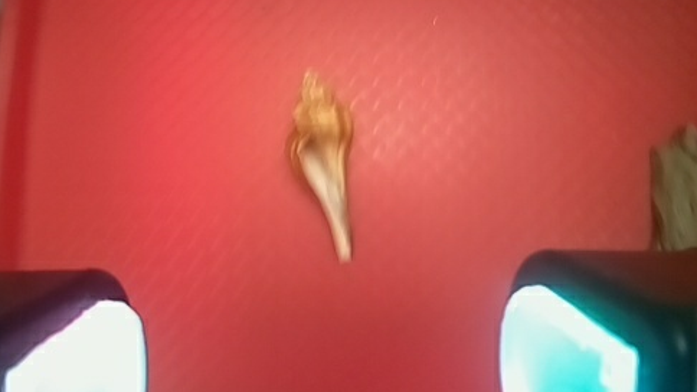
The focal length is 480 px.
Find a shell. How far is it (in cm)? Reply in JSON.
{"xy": [321, 154], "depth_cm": 23.5}
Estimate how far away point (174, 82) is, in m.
0.250
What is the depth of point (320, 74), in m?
0.244
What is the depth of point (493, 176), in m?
0.232
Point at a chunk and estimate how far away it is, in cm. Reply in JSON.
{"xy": [683, 186], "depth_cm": 21.9}
